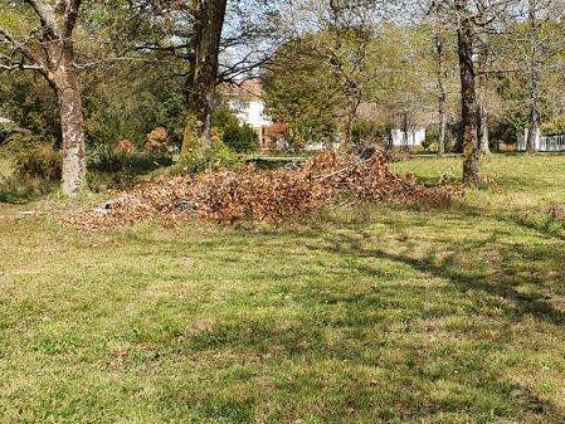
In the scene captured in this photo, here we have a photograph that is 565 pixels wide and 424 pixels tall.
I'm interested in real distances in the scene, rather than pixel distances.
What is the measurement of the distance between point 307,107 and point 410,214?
1920 cm

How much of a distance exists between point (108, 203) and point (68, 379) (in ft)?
27.4

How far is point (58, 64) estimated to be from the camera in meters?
14.7

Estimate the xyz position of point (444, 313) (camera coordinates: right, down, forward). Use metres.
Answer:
(1.51, 0.95, 6.39)

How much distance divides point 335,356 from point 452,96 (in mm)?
33131

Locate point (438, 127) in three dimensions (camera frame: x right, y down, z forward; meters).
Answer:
(10.61, -5.72, 45.85)

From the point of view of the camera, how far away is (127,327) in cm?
650

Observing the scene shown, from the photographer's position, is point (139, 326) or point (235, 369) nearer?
point (235, 369)

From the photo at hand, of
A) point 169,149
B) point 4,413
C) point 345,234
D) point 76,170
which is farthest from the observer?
point 169,149

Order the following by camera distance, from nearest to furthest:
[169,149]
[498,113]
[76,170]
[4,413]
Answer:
[4,413], [76,170], [169,149], [498,113]

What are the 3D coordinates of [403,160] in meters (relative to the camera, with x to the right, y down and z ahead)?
(5.16, -2.20, 29.13)

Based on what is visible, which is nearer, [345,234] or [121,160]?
[345,234]

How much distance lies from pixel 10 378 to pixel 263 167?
14517 mm

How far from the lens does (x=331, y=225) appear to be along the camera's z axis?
1197cm

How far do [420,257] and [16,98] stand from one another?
88.6 ft

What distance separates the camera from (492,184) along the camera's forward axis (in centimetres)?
1599

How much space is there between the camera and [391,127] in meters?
46.8

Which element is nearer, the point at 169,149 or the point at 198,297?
the point at 198,297

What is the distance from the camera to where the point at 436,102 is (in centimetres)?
3881

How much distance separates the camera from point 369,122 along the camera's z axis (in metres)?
41.9

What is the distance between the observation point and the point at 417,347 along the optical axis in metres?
5.51

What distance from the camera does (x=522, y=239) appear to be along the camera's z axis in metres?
9.76

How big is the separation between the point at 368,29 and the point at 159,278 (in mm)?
13466
